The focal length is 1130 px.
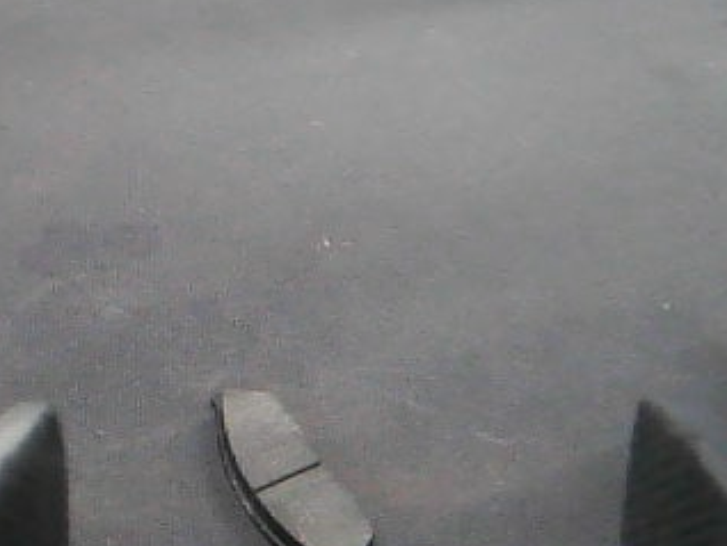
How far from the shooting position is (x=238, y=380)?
0.516m

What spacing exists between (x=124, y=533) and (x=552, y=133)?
0.395 metres

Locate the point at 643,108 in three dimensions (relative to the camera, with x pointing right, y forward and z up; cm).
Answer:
(18.8, 75.6, 11.1)

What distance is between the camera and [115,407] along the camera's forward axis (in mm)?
495

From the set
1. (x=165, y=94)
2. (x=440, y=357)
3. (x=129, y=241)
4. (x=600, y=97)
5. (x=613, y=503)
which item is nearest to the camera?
(x=613, y=503)

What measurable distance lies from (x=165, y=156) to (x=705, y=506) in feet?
1.876

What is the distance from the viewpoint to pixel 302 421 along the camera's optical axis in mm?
501

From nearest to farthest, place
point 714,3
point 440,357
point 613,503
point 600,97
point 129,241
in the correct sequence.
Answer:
point 613,503 → point 440,357 → point 129,241 → point 600,97 → point 714,3

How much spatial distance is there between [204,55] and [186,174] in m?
0.145

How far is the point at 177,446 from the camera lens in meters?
0.482

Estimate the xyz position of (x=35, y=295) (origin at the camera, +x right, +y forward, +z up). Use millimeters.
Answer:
(-158, 545, -11)

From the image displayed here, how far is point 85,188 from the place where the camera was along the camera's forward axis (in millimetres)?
617

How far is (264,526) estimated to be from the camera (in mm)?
451

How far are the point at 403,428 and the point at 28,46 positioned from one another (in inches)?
15.58

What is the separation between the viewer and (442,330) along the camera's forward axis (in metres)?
0.558

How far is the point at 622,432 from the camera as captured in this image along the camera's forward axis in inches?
20.41

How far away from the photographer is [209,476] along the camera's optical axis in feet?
1.549

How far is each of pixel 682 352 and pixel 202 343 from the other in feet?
0.772

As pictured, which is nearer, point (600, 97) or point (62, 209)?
point (62, 209)

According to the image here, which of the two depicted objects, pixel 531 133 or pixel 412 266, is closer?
pixel 412 266

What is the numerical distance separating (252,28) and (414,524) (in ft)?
1.431

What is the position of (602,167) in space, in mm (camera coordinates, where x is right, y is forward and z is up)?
(146, 692, 65)

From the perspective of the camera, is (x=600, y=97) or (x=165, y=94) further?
(x=600, y=97)
